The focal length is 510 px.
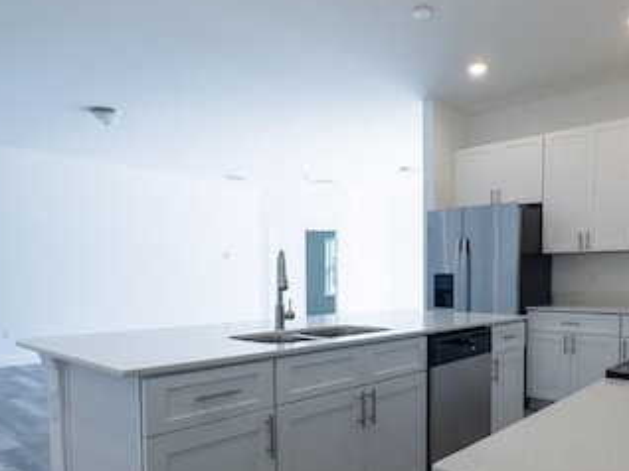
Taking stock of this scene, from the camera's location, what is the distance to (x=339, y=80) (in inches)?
177

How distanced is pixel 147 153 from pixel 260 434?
597cm

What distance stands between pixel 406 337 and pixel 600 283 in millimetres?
2721

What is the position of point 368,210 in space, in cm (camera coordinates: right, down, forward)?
(108, -40, 965)

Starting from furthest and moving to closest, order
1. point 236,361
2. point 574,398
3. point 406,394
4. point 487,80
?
point 487,80 → point 406,394 → point 236,361 → point 574,398

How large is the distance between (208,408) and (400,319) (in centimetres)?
152

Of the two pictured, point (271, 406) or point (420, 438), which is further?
point (420, 438)

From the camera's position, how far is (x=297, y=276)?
31.7ft

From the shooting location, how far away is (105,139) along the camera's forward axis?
21.3 feet

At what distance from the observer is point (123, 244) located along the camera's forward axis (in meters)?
7.81

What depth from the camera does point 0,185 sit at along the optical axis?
6.93 m

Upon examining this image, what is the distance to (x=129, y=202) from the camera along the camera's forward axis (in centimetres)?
793

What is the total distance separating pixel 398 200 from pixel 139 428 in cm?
801

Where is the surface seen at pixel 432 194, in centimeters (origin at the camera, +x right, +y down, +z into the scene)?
(110, -34, 465)

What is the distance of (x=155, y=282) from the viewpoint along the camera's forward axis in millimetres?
8061

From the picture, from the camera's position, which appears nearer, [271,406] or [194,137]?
[271,406]

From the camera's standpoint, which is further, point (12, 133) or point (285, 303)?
point (12, 133)

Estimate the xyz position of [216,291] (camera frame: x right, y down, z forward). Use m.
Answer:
(-1.56, 1.00, 8.70)

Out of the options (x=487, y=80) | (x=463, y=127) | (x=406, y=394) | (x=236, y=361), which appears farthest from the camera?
(x=463, y=127)

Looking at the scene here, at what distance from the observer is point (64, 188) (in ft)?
24.2

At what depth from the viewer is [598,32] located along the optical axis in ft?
11.3

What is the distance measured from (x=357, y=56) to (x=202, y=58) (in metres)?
1.15

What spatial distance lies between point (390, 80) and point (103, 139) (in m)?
3.68
